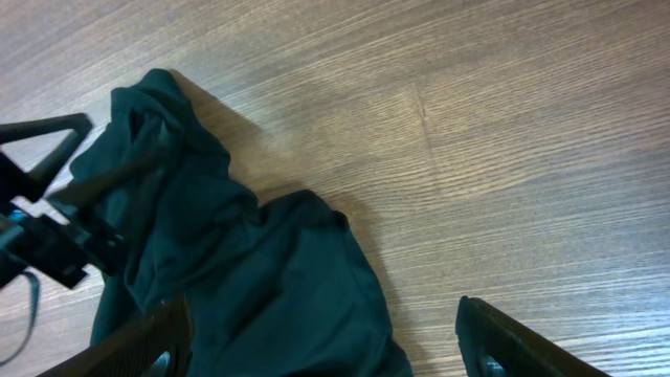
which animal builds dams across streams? the beaver
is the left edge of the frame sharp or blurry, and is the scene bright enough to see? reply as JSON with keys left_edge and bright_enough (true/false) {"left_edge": "blurry", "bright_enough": true}
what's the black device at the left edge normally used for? gripping and picking things up
Distance of the spot at (73, 111) from the lens (millimeters)? approximately 376 mm
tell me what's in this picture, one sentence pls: A crumpled dark green cloth lies on a brown wood-grain surface, with a black gripper reaching in from the left and two dark fingertips at the bottom edge.
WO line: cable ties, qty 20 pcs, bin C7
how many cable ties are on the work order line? 20 pcs
How far is the spot at (348, 189) from where the picture was taken (millimeters)? approximately 293 mm
